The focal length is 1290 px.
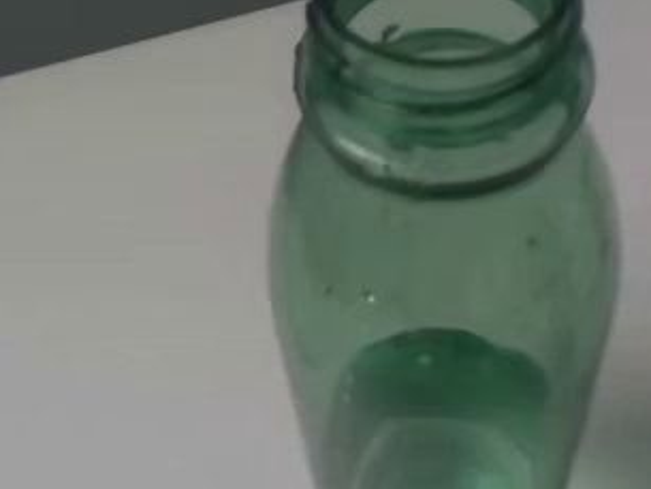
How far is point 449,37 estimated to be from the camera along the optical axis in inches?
9.56

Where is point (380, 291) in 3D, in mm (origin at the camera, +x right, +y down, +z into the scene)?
(10, 9, 243)

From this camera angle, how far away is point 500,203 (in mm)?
233

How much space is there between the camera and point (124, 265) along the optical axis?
454mm

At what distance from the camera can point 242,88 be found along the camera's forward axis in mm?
503

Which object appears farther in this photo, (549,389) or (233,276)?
(233,276)

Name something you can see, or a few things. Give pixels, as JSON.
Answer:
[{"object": "bottle", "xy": [442, 310]}]

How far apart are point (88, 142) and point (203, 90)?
4.9 centimetres

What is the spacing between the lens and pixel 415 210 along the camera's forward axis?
0.232 metres

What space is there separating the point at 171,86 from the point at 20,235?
0.088 m

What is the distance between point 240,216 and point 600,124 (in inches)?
5.31

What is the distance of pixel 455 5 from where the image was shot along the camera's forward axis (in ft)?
0.791

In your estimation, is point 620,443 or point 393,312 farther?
point 620,443

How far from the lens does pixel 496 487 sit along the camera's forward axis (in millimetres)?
282

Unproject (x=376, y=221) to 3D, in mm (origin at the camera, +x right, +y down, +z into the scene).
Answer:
(9, -4, 236)

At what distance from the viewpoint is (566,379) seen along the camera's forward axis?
10.38 inches

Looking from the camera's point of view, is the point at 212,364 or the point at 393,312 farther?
the point at 212,364

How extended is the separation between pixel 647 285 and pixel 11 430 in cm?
21.3
